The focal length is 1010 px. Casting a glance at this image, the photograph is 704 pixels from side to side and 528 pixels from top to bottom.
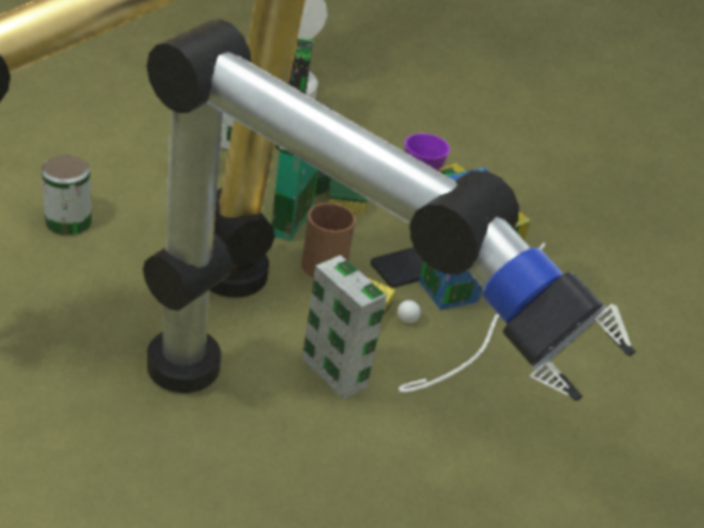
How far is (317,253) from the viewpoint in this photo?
5.108 ft

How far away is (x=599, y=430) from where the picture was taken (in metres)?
1.423

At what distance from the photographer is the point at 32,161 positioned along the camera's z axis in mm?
1724

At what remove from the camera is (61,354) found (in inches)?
54.61

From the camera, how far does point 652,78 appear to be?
2251 millimetres

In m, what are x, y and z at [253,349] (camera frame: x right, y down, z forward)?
(-0.142, 0.123, 1.448)

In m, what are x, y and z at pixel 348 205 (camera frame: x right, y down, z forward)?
(-0.007, -0.098, 1.720)

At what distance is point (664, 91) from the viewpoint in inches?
87.22

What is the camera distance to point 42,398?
4.332 ft

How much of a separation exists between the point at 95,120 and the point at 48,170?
34.4 centimetres

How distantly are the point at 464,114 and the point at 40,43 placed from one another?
3.519 ft

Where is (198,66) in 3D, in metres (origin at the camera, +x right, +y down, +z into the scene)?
(-0.159, -0.205, 1.050)

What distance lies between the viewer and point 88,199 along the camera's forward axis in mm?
1566

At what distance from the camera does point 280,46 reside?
51.32 inches

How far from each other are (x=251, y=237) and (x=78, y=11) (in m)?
0.447
